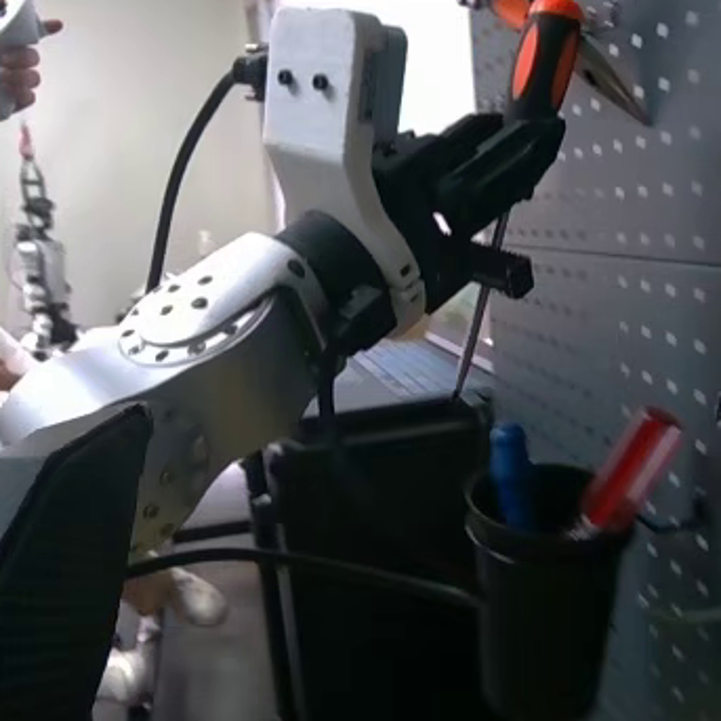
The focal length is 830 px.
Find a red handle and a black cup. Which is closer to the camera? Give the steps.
Red handle: at (551, 34), depth ≈ 32.8 cm
Black cup: at (532, 692), depth ≈ 40.6 cm
Comparison: 32.8 < 40.6
Answer: red handle
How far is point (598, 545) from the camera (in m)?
0.38
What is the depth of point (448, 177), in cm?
29.8
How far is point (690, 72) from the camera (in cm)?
35.7
